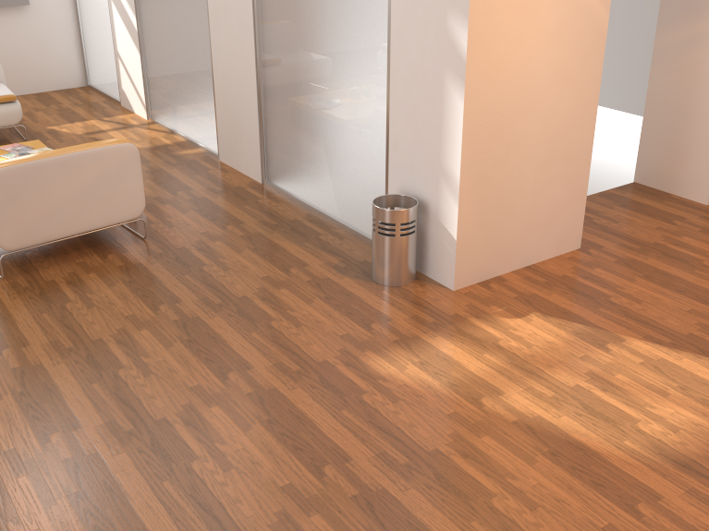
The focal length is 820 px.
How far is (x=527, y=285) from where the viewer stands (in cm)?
451

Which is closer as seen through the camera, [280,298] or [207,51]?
[280,298]

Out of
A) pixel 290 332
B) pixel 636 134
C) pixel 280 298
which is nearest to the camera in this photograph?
pixel 290 332

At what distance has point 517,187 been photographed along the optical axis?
4.46 m

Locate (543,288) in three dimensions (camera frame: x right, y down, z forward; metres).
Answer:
(1.02, 0.13, 4.49)

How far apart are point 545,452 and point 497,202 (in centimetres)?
161

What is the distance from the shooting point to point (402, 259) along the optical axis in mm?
4441

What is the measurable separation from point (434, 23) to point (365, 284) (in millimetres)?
1426

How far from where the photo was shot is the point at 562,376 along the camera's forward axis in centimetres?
369

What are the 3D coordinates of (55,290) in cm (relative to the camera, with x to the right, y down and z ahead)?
(-165, 14, 447)

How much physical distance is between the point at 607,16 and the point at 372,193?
1617mm

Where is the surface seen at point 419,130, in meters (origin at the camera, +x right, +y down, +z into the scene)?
(0.34, -0.72, 4.37)

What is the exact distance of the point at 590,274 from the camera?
464 centimetres

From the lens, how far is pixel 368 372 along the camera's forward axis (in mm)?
3718

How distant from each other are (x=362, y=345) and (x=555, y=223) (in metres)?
1.52

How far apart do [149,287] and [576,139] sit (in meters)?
2.51

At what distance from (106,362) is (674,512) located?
8.12 ft

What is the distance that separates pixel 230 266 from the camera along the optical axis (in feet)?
15.6

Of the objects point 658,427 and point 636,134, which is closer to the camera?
point 658,427

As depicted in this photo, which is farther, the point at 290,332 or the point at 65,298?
the point at 65,298

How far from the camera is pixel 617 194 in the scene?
19.1 feet

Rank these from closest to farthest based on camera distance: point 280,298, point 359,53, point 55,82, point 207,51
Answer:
point 280,298, point 359,53, point 207,51, point 55,82

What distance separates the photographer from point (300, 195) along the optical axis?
222 inches
